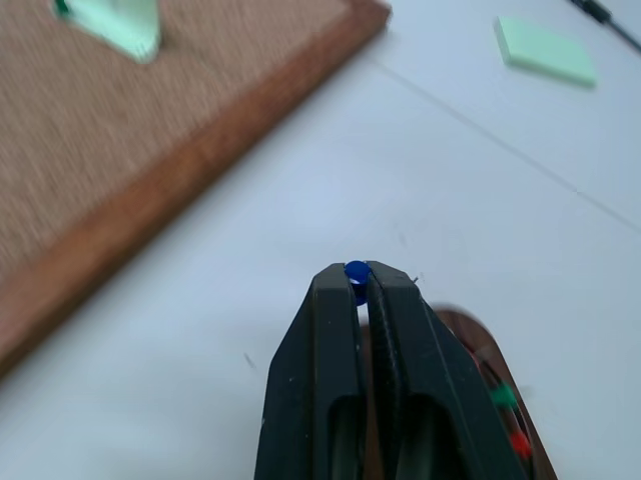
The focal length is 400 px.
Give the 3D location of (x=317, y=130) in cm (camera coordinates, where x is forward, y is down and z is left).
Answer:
(19.6, -5.5, -0.1)

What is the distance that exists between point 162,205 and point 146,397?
65 mm

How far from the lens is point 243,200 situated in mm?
165

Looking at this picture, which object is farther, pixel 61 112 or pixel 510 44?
pixel 510 44

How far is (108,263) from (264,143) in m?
0.09

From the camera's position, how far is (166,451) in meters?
0.12

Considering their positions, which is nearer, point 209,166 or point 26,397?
point 26,397

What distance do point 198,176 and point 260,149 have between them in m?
0.04

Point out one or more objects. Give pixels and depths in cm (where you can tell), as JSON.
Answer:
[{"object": "blue pushpin", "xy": [357, 270], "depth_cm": 9.3}, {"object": "red pin", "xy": [517, 440]}, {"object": "tray", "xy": [469, 328], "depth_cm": 15.3}, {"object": "green pin", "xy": [503, 396], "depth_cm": 14.1}]

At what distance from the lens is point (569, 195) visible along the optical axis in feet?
0.77

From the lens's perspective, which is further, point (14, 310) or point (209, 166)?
point (209, 166)

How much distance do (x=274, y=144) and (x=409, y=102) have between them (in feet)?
0.31

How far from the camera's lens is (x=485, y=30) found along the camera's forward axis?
30.1cm

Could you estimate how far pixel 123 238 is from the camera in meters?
0.13

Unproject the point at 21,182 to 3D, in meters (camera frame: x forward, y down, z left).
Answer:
(0.135, -0.021, 0.103)

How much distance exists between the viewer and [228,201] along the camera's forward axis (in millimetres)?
163

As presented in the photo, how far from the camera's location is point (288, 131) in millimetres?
190

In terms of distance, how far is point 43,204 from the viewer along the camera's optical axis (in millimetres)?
133
